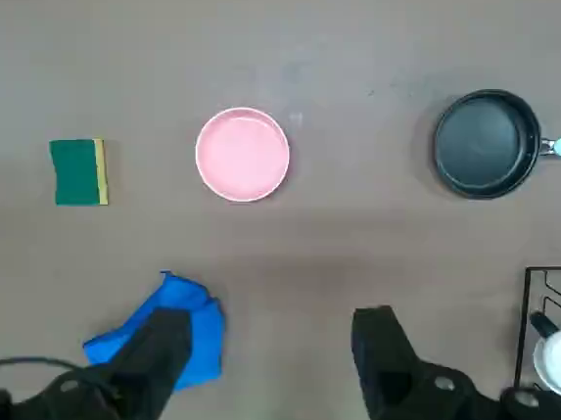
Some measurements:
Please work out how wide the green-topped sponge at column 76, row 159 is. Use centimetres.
7.5 centimetres
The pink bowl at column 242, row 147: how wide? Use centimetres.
13.5 centimetres
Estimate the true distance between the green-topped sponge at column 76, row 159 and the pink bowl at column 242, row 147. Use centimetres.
25.8 centimetres
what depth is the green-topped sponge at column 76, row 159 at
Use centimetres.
58.0 centimetres
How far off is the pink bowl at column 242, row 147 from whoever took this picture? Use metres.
0.573 metres
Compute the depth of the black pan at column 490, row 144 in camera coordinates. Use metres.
0.586 metres
